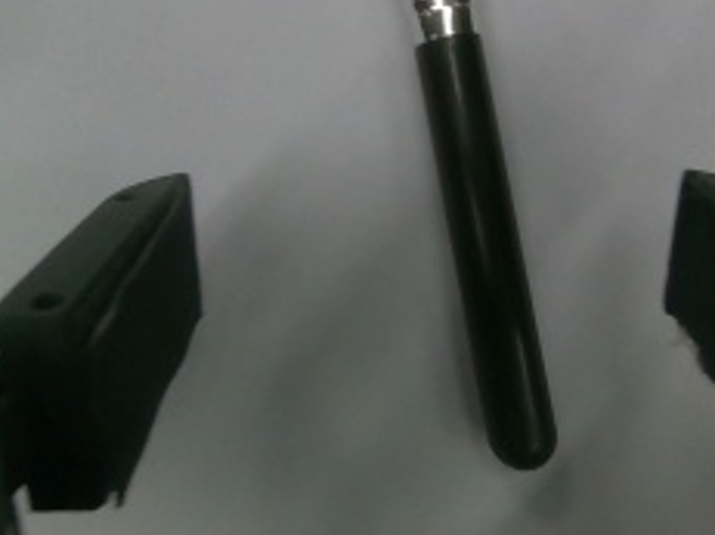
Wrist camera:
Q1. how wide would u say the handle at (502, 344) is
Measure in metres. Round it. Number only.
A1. 0.01

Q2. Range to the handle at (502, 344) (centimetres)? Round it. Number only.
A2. 11

